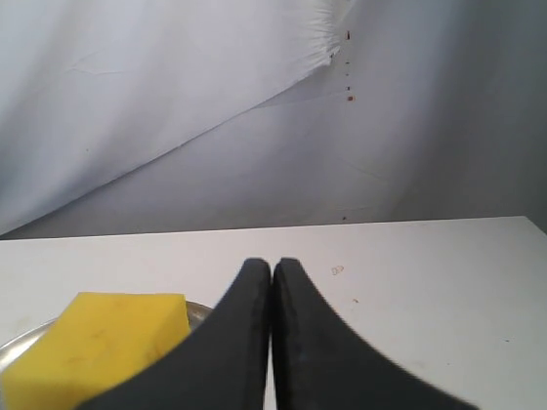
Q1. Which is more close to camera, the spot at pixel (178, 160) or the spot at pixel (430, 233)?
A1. spot at pixel (430, 233)

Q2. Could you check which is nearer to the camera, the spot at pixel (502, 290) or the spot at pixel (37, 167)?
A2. spot at pixel (502, 290)

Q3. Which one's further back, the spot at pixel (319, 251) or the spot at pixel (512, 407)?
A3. spot at pixel (319, 251)

